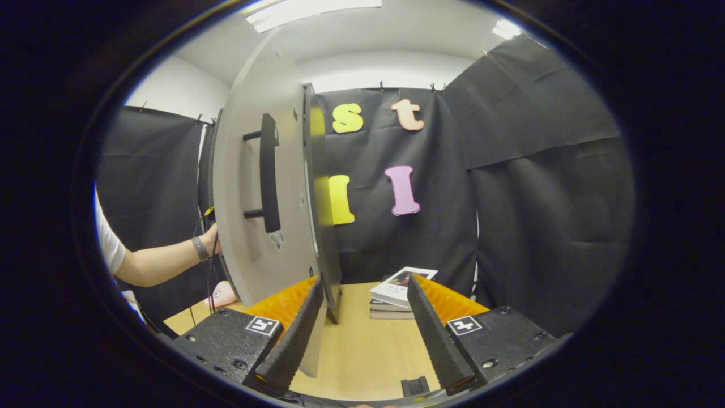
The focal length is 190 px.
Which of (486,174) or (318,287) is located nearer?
(318,287)

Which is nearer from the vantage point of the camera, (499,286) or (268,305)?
(268,305)

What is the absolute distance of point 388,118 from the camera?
0.874 metres

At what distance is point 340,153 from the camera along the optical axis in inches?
34.32

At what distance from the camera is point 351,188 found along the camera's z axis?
86.9cm

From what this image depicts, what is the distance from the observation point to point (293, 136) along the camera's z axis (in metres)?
0.349

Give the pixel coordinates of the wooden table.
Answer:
[363, 352]

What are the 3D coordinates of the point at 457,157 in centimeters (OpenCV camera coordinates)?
(48.6, -30.2, 82.6)

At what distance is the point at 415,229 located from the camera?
2.796 feet

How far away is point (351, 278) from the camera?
0.853m

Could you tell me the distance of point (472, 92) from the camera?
622mm

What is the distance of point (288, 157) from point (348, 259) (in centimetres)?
67.0

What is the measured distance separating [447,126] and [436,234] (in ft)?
2.193

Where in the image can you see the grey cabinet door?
(260, 186)

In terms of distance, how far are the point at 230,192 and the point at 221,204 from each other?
0.015m

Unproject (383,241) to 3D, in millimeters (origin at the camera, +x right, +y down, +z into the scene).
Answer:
(96, 177, 857)

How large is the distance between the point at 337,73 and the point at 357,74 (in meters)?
0.145

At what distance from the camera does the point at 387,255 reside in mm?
857

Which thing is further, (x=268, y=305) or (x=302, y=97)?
(x=302, y=97)
